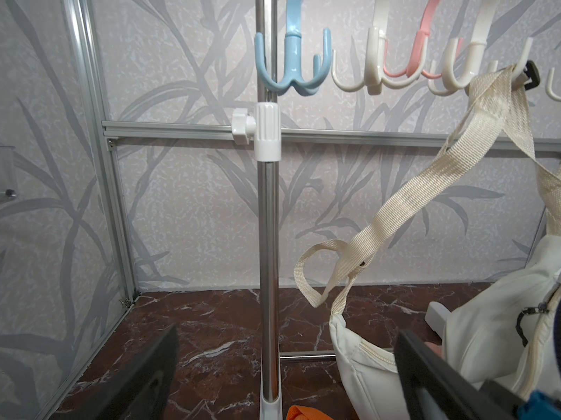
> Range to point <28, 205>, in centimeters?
39.3 cm.
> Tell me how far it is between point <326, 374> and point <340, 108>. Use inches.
21.2 in.
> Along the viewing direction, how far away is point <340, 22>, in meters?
0.524 m.
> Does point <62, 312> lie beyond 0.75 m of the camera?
No.
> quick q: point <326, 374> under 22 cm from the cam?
No.
